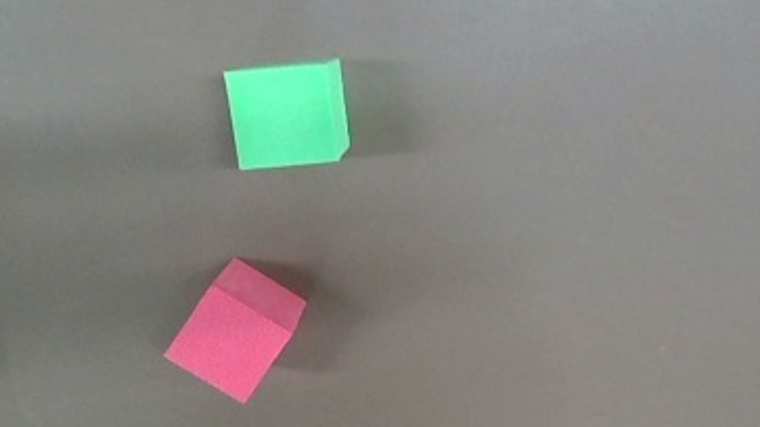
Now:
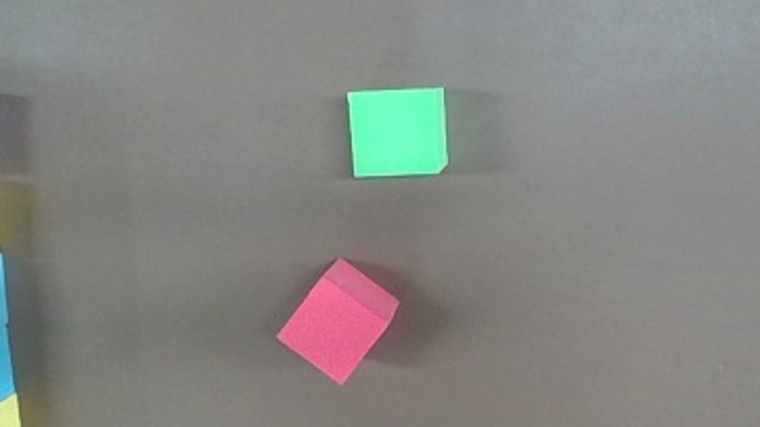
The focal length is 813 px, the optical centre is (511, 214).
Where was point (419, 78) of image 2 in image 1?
[310, 50]
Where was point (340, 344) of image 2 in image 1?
[239, 358]
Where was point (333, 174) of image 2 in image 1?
[217, 166]
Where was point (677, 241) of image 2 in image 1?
[610, 219]
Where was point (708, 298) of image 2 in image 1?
[646, 278]
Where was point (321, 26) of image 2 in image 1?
out of view
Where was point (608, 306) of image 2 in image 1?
[538, 293]
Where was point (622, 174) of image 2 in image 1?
[547, 148]
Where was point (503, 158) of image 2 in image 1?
[412, 136]
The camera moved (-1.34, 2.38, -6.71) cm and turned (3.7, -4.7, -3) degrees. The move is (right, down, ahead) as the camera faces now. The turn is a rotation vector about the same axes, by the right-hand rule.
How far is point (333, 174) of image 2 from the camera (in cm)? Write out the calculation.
Same point in image 1: (217, 166)
Lens distortion: small
With the camera's turn undone = (217, 166) rotated by (-3.7, 4.7, 3) degrees = (292, 206)
Parallax in x = 292 − 333 = -41 px
Pixels from centre = 292 − 511 = -219 px
Depth = (focal length × move right − pixels from centre × move ahead) / parallax = (813 × (-1.34) − (-219) × (-6.71)) / (-41) = (-1089.42 − 1469.49) / (-41) = -2558.91 / (-41) = 62.4 cm
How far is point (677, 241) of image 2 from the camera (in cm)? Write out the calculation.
Same point in image 1: (610, 219)
Lens distortion: small
With the camera's turn undone = (610, 219) rotated by (-3.7, 4.7, 3) degrees = (677, 279)
Parallax in y = 279 − 241 = 38 px
Pixels from centre = 279 − 214 = 65 px
Depth = (focal length × move down − pixels from centre × move ahead) / parallax = (813 × 2.38 − 65 × (-6.71)) / 38 = (1934.94 − (-436.15)) / 38 = 2371.09 / 38 = 62.4 cm
